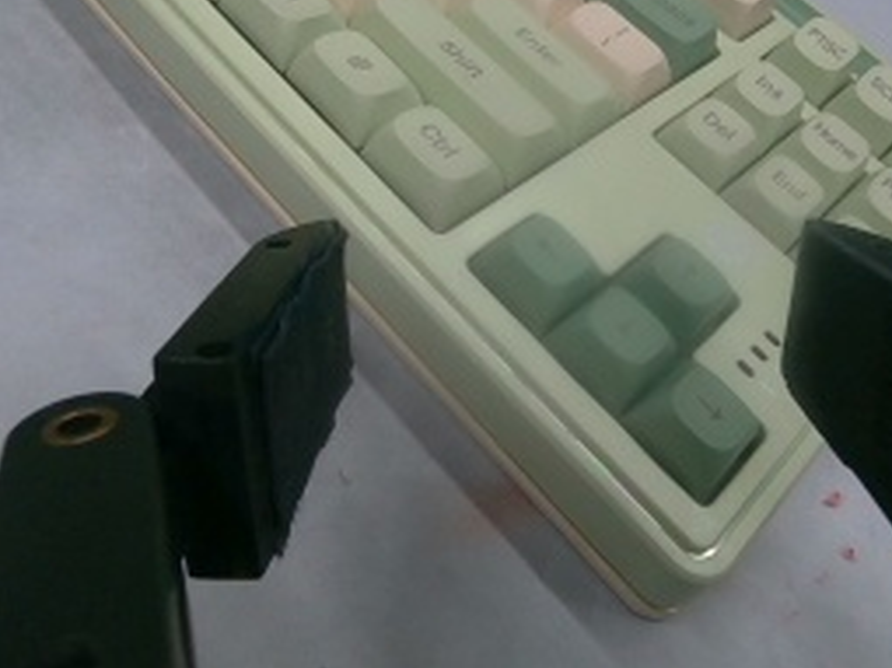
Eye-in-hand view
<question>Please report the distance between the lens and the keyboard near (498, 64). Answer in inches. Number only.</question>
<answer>6.2</answer>
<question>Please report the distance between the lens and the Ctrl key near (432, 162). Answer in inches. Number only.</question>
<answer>5.4</answer>
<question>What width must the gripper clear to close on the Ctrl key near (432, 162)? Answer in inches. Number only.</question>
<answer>0.9</answer>
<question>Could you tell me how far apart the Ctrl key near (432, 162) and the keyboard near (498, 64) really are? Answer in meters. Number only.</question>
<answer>0.031</answer>
